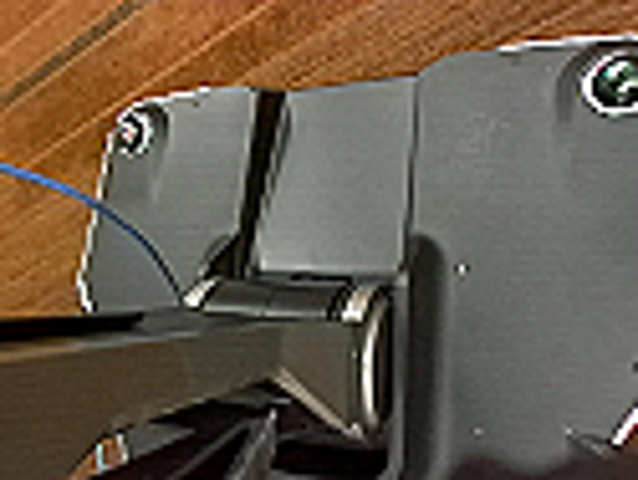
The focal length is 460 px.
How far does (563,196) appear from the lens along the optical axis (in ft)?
1.248

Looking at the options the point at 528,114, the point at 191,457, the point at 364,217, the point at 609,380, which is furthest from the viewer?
the point at 364,217

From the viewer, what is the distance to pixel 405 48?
706mm

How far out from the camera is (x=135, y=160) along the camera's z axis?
0.598 meters

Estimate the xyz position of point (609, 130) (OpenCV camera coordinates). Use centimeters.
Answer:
(24.4, -9.2, 37.3)

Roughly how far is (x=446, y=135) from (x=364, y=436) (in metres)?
0.275

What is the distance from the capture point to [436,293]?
401 mm

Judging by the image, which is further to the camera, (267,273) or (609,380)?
(267,273)

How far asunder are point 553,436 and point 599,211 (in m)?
0.186

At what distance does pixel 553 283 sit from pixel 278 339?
0.244 m

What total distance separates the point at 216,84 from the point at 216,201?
406 millimetres

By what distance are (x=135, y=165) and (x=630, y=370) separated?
57.0 centimetres

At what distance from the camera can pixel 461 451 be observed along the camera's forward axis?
0.372 m

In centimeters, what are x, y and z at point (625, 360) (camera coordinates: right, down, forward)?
(23.9, 9.4, 34.6)

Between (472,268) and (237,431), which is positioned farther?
(472,268)

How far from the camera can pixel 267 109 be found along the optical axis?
21.44 inches

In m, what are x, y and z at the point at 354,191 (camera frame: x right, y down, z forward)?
(0.039, -0.052, 0.491)

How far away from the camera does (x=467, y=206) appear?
16.11 inches

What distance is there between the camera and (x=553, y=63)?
1.291ft

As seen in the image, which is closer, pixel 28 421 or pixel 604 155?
pixel 28 421

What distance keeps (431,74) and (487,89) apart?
0.193 feet

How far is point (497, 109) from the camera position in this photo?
41.3 cm

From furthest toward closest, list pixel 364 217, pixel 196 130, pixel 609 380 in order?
pixel 196 130 > pixel 364 217 > pixel 609 380
